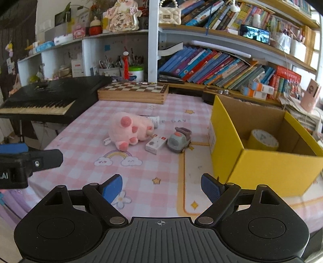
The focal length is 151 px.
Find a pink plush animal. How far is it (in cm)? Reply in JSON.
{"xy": [129, 129], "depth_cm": 32.2}
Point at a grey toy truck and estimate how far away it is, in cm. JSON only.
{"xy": [179, 141], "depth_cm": 33.1}
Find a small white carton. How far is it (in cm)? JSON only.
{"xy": [156, 143], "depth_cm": 35.0}
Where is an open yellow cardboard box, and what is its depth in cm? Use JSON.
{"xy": [268, 168], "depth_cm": 18.6}
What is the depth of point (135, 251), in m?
0.040
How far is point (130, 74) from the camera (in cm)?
72.4
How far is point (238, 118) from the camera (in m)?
0.370
